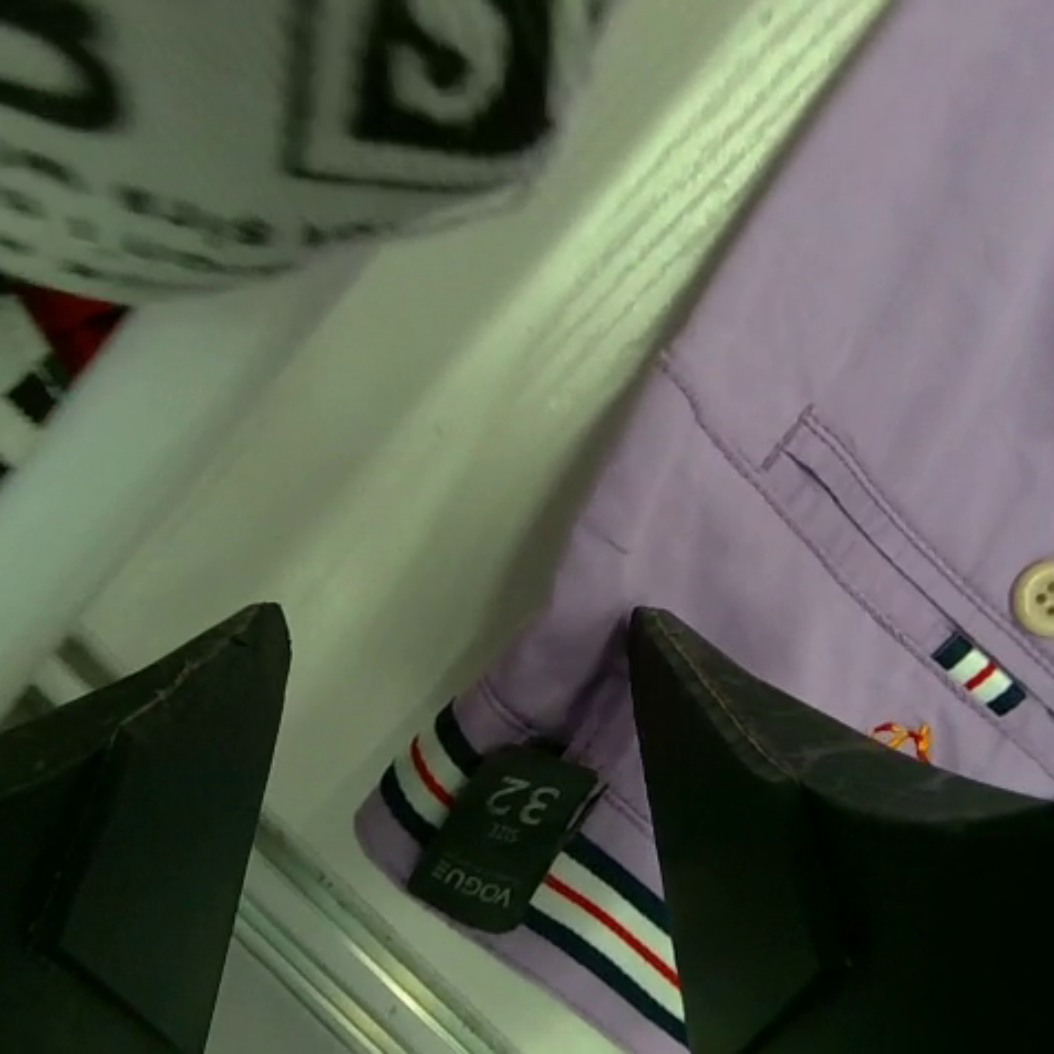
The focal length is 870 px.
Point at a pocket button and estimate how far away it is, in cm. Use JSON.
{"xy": [1050, 601], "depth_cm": 16.6}
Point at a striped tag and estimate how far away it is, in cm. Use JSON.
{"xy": [962, 660], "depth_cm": 17.1}
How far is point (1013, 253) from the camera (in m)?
0.17
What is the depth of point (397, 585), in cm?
18.9
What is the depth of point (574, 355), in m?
0.18
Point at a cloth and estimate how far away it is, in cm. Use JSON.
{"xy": [933, 384], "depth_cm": 16.7}
